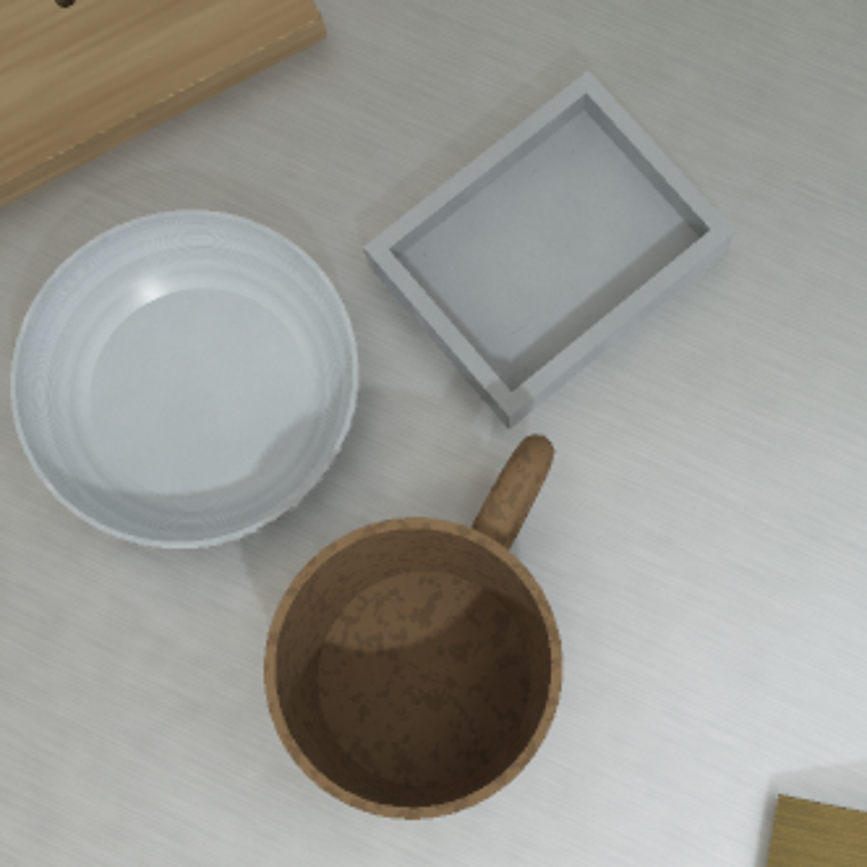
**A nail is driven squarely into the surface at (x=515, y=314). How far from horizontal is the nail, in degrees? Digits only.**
90

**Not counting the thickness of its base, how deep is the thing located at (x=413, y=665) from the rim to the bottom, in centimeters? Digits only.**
6

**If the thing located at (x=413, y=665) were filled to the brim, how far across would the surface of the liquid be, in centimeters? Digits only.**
7

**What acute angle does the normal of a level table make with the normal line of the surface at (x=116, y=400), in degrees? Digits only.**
0

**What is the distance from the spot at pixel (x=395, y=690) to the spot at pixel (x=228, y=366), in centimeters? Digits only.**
11

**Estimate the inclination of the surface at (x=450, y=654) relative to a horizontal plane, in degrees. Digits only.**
0

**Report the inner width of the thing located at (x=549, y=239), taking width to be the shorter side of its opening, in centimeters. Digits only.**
6

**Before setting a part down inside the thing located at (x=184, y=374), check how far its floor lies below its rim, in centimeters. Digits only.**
2

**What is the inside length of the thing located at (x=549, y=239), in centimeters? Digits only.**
8

